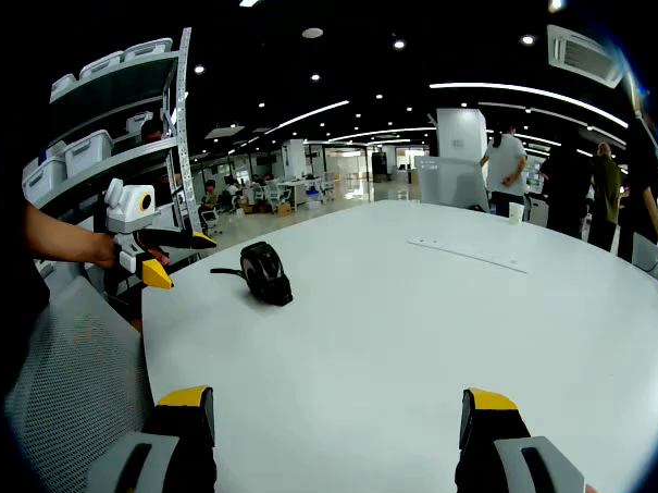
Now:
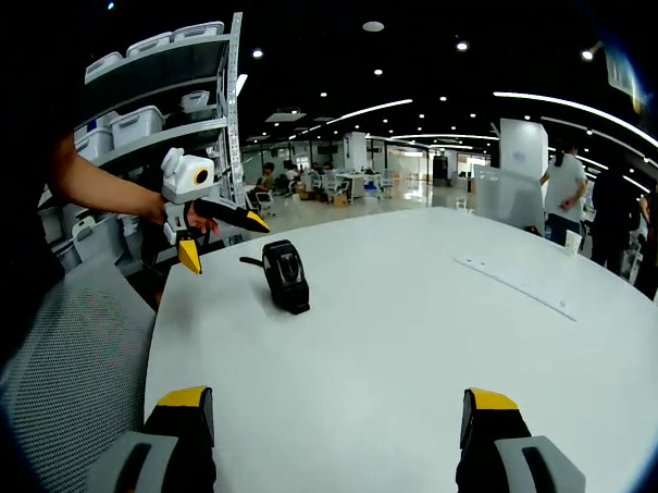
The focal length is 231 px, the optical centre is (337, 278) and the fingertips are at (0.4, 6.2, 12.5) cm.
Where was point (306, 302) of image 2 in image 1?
[289, 293]
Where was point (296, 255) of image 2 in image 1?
[274, 252]
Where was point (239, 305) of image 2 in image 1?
[224, 307]
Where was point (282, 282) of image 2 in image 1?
[266, 278]
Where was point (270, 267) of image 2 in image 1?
[251, 267]
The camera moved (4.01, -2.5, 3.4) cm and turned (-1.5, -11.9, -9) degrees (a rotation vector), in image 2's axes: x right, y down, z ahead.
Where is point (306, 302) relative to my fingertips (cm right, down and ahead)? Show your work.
Match in image 1: (289, 293)
Lens distortion: small
With the camera's turn undone = (289, 293) rotated by (1.5, 11.9, 9) degrees = (336, 283)
Shift in x = 336 − 306 = 30 px
Pixels from centre = 336 − 337 = -1 px
Depth = (focal length × move right − pixels from centre × move ahead) ÷ shift = (231 × 4.01 − (-1) × 3.4) ÷ 30 = (926.31 − (-3.4)) ÷ 30 = 929.71 ÷ 30 = 31.0 cm
Right of the camera = (x − centre x) × depth ÷ focal length = (306 − 337) × 31.0 ÷ 231 = -4.2 cm
Down from the camera = (y − centre y) × depth ÷ focal length = (302 − 278) × 31.0 ÷ 231 = 3.2 cm
Offset = (right, down, depth) − fingertips = (-4.2, 3.2, 31.0) − (0.4, 6.2, 12.5) = (-4.6, -3.0, 18.5) cm
Between the fingers? no
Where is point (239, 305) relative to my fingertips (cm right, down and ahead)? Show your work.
Match in image 1: (224, 307)
Lens distortion: too large to triangulate
Depth ≈ 33.3 cm
Right of the camera ≈ -15.1 cm
Down from the camera ≈ 4.1 cm
Offset = (right, down, depth) − fingertips = (-15.1, 4.1, 33.3) − (0.4, 6.2, 12.5) = (-15.5, -2.1, 20.8) cm
Between the fingers? no
